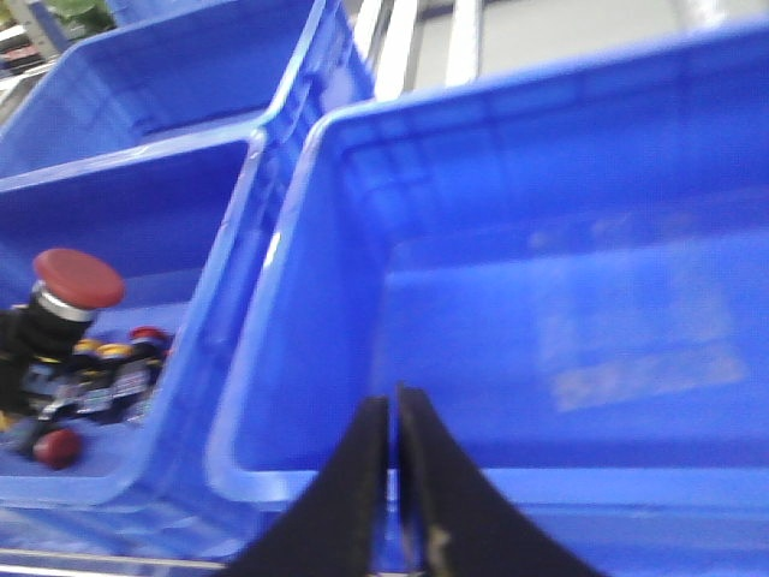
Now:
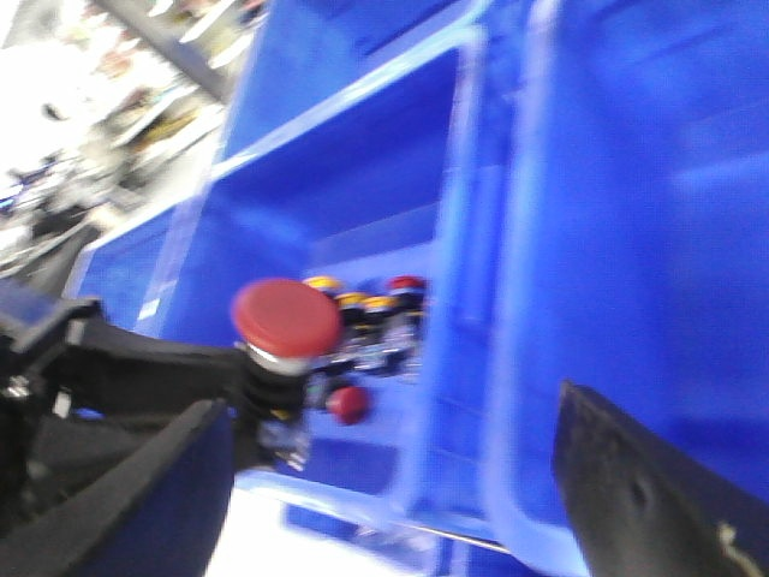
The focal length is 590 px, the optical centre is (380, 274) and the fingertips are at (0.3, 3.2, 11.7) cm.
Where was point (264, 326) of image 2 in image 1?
[60, 273]
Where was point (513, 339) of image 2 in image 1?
[251, 347]
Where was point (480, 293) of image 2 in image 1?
[227, 324]
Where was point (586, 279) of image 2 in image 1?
[312, 322]
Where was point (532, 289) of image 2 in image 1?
[272, 315]
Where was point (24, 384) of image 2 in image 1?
out of view
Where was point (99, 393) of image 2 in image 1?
out of view
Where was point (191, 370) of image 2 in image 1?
out of view
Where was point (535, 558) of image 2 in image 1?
[240, 495]
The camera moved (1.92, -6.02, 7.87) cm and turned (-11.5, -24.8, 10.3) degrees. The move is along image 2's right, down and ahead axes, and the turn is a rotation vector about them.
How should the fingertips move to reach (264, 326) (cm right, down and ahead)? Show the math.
In image 1: (60, 273)
Lens distortion: small
Corrected for the turn = (60, 273) rotated by (11.5, 24.8, -10.3) degrees = (334, 189)
Disparity in y = 189 - 326 = -137 px
Pixels from centre = 189 - 274 = -85 px
Depth = (focal length * move down - pixels from centre * move ahead) / disparity = (590 * (-6.02) - (-85) * 7.87) / (-137) = (-3551.8 - (-668.95)) / (-137) = -2882.85 / (-137) = 21.0 cm
Right of the camera = (x - centre x) * depth / focal length = (264 - 380) * 21.0 / 590 = -4.1 cm
Down from the camera = (y - centre y) * depth / focal length = (326 - 274) * 21.0 / 590 = 1.9 cm
From the fingertips = (right, down, depth) - fingertips = (-4.1, 1.9, 21.0) - (0.3, 3.2, 11.7) = (-4.4, -1.3, 9.3) cm
Would closing now pinch that exact spot? no
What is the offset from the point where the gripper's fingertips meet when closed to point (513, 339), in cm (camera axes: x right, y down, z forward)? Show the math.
In image 1: (251, 347)
Lens distortion: small
Corrected for the turn = (251, 347) rotated by (11.5, 24.8, -10.3) degrees = (514, 225)
Disparity in y = 225 - 339 = -114 px
Pixels from centre = 225 - 274 = -49 px
Depth = (focal length * move down - pixels from centre * move ahead) / disparity = (590 * (-6.02) - (-49) * 7.87) / (-114) = (-3551.8 - (-385.63)) / (-114) = -3166.17 / (-114) = 27.8 cm
Right of the camera = (x - centre x) * depth / focal length = (513 - 380) * 27.8 / 590 = 6.3 cm
Down from the camera = (y - centre y) * depth / focal length = (339 - 274) * 27.8 / 590 = 3.1 cm
From the fingertips = (right, down, depth) - fingertips = (6.3, 3.1, 27.8) - (0.3, 3.2, 11.7) = (6.0, -0.1, 16.1) cm
Would closing now pinch that exact spot? no
